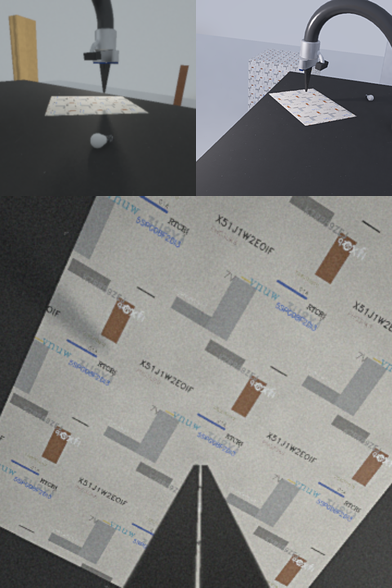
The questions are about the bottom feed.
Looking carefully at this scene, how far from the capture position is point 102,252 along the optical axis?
13.5 cm

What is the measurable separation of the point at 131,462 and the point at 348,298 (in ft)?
0.476

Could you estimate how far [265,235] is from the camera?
0.421ft

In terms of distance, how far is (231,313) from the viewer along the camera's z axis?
0.136 meters

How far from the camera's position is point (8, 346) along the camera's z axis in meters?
0.148

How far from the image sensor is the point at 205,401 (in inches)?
5.76

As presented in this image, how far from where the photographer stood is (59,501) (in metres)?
0.164

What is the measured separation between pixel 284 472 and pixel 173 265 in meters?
0.126

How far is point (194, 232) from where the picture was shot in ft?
0.428

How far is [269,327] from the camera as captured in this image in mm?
136

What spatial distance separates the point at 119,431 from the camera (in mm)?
153

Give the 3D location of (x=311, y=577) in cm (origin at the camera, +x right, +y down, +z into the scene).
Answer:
(7.1, 11.4, 16.3)

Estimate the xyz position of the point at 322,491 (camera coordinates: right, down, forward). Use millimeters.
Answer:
(73, 57, 152)

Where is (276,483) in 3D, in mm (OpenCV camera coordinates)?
(47, 52, 153)
